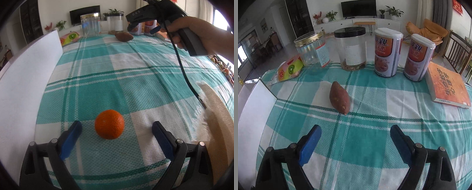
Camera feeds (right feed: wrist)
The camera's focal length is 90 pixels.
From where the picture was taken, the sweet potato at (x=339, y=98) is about seventeen centimetres away.
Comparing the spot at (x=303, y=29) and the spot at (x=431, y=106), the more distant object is the spot at (x=303, y=29).
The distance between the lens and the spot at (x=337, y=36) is twenty centimetres.
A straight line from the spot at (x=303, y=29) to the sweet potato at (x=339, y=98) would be three hundred twenty-seven centimetres long.
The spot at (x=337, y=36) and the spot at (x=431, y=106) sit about twenty-eight centimetres from each other.
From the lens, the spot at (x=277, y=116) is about twenty centimetres away.
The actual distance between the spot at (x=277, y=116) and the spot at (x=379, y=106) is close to twenty-eight centimetres.
